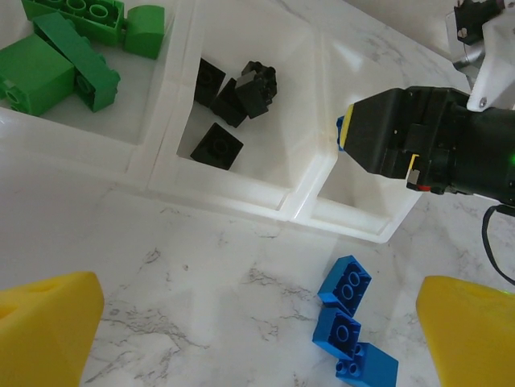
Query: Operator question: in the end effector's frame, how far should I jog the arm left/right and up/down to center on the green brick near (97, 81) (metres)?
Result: Move 0.117 m to the left and 0.032 m up.
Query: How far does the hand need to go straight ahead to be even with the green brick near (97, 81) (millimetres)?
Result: The green brick near (97, 81): 162 mm.
